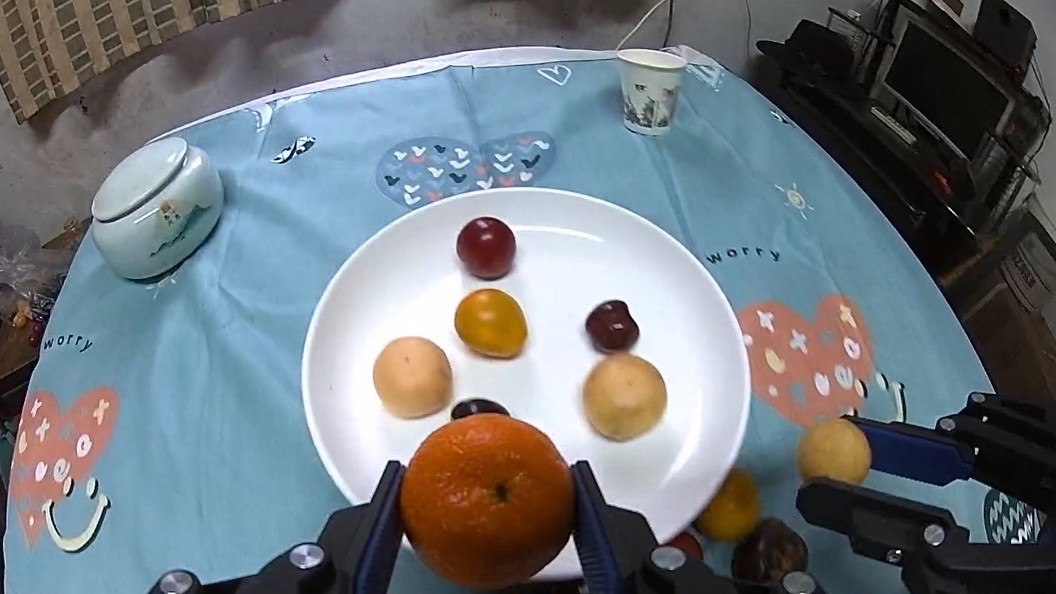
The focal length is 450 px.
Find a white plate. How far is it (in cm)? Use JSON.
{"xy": [708, 301], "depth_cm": 25.9}
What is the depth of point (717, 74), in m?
0.49
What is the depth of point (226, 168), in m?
0.39
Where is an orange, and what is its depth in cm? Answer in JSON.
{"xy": [488, 500], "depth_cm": 9.4}
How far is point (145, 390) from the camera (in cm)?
25.8
